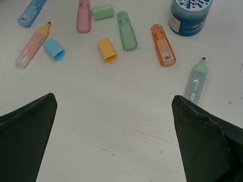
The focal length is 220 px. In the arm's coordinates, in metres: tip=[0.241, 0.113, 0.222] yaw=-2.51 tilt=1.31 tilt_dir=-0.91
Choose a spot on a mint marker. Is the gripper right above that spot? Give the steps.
Mint marker: at (196, 82)
Where the gripper would land: (133, 141)
Offset right in the picture ~ 0.106 m
Offset up in the picture ~ 0.089 m
Picture right, in the arm's axes = (cos(yaw), sin(yaw)) = (cos(-2.51), sin(-2.51)) = (-0.807, -0.590)
Picture up, in the arm's axes = (-sin(yaw), cos(yaw)) = (0.590, -0.807)
Move = offset right * picture right + offset up * picture up = 0.106 * (-0.807, -0.590) + 0.089 * (0.590, -0.807) = (-0.033, -0.134) m
New position = tip + move = (0.241, 0.113) + (-0.033, -0.134) = (0.208, -0.021) m
Length of the move = sqrt((-0.033)**2 + (-0.134)**2) = 0.138 m
Lined up (within 0.02 m)? 0.138 >= 0.02, so no
